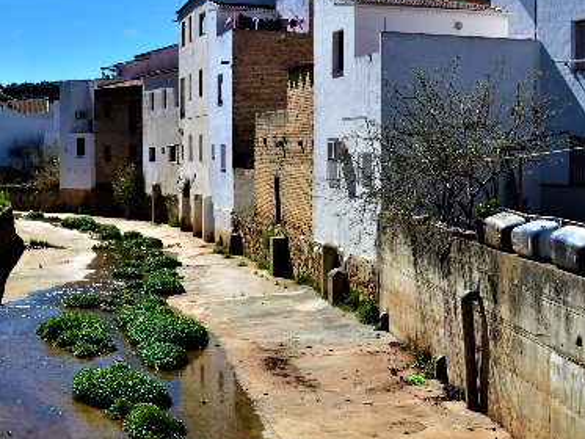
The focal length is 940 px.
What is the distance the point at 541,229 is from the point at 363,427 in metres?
5.03

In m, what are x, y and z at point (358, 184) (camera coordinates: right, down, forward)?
(1.94, -1.04, 27.54)

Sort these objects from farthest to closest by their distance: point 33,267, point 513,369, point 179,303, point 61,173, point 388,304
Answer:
point 61,173, point 33,267, point 179,303, point 388,304, point 513,369

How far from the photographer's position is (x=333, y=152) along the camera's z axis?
1180 inches

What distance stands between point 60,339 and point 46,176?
4291 centimetres

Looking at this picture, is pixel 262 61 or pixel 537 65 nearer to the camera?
pixel 537 65

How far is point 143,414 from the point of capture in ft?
58.6

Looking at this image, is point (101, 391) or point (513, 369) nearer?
point (513, 369)

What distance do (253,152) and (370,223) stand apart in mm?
16756

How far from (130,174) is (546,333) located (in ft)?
157

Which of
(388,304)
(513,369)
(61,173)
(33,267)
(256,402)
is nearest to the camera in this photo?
(513,369)

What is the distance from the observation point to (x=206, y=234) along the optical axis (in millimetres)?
46779

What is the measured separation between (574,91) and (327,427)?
1300cm

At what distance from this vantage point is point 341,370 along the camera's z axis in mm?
21280

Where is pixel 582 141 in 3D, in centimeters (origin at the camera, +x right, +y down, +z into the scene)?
(793, -212, 2542)

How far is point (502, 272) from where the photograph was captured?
54.8ft

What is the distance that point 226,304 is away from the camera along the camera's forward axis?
97.9 feet

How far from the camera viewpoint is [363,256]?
27.6 m

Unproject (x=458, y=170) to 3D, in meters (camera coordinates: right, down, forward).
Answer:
(3.95, -1.17, 22.19)

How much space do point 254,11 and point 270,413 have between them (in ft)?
104

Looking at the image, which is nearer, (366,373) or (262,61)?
(366,373)

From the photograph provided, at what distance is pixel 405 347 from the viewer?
74.8 ft

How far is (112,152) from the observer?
63805 mm
